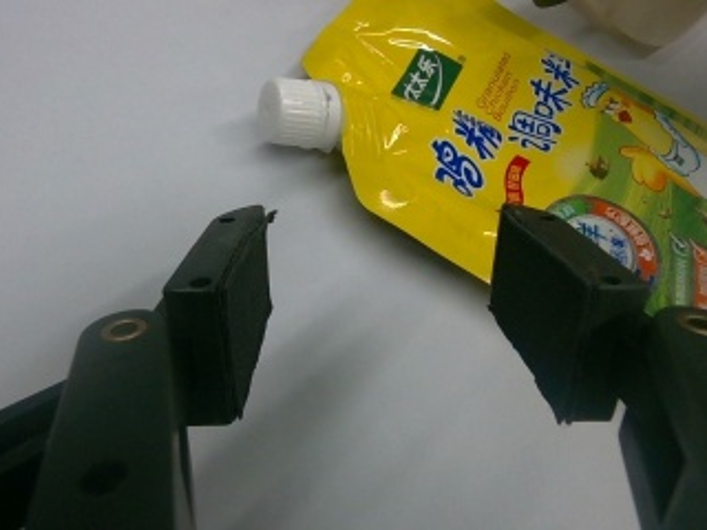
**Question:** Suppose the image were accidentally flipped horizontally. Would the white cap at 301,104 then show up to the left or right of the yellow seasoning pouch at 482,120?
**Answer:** Right

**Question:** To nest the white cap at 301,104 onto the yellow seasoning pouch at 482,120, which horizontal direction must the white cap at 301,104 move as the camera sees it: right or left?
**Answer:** Right

